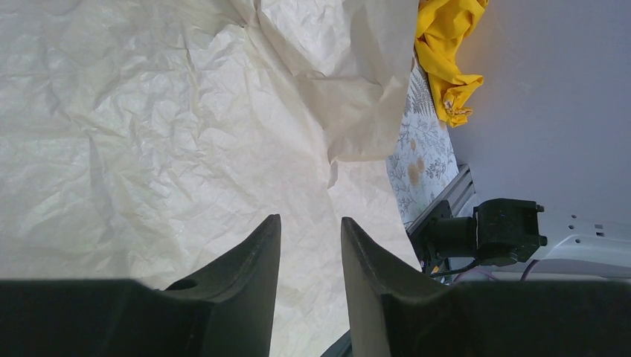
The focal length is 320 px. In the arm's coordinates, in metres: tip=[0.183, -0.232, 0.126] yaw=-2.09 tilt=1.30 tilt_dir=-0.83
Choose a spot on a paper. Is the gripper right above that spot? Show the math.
Paper: pixel (200, 114)
Going straight down, the gripper lands at: (191, 239)
Offset right in the picture: about -0.007 m, after correcting for the viewing angle (in raw pixels, the point is right of the landing spot)
Offset up in the picture: about 0.093 m
Picture right, in the arm's axes = (cos(yaw), sin(yaw)) = (cos(-2.09), sin(-2.09)) = (-0.496, -0.868)
Picture up, in the arm's axes = (-sin(yaw), cos(yaw)) = (0.868, -0.496)
Move = offset right * picture right + offset up * picture up = -0.007 * (-0.496, -0.868) + 0.093 * (0.868, -0.496) = (0.084, -0.040) m
Target = tip + move = (0.183, -0.232) + (0.084, -0.040) = (0.267, -0.272) m
Length of the move = sqrt(0.084^2 + (-0.040)^2) = 0.093 m
Lined up (within 0.02 m)? 0.093 >= 0.02, so no
